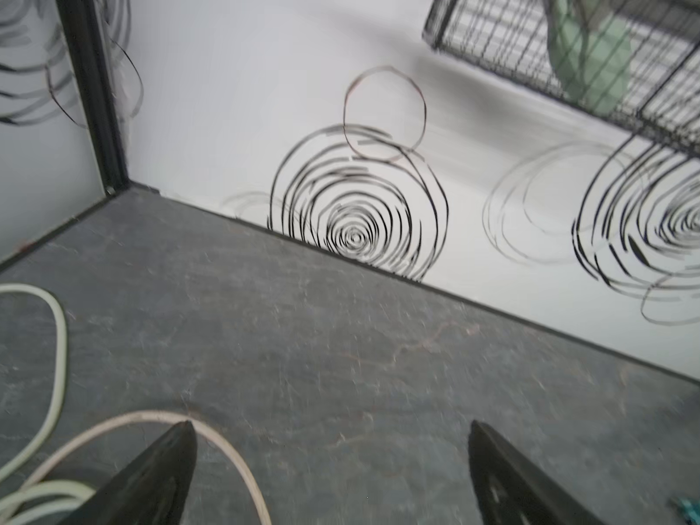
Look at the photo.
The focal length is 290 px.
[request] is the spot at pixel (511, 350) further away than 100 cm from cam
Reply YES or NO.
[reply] NO
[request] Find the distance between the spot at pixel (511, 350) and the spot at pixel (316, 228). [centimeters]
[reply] Around 37.4 cm
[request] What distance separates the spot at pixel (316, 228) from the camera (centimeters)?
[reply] Around 53.7 cm
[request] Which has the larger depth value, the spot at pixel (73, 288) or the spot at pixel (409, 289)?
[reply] The spot at pixel (409, 289)
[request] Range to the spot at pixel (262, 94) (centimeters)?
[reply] Around 43.2 cm
